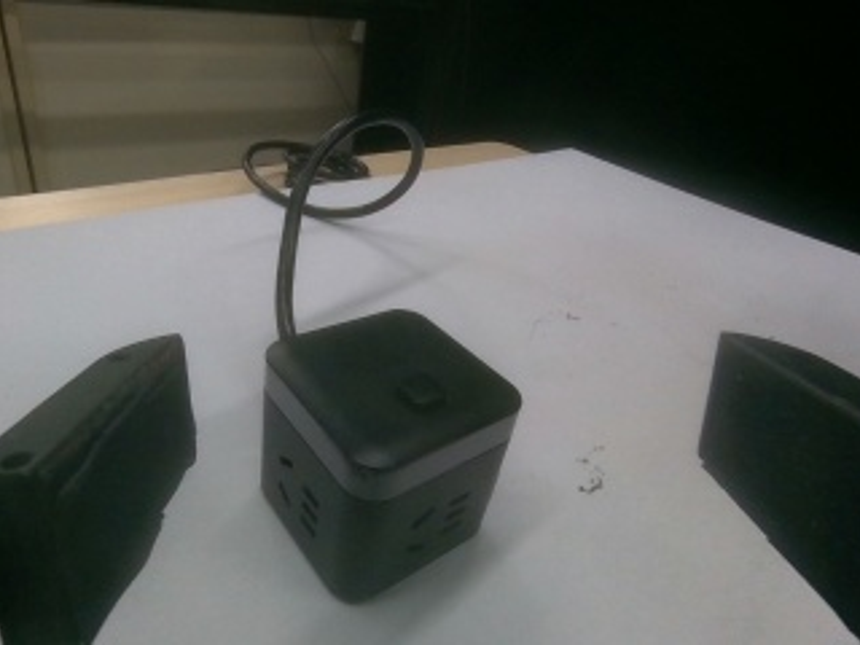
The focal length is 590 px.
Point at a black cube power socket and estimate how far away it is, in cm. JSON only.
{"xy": [391, 409], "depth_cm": 15.6}
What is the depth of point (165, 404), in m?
0.077
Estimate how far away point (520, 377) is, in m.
0.277
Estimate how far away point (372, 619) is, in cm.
16.7
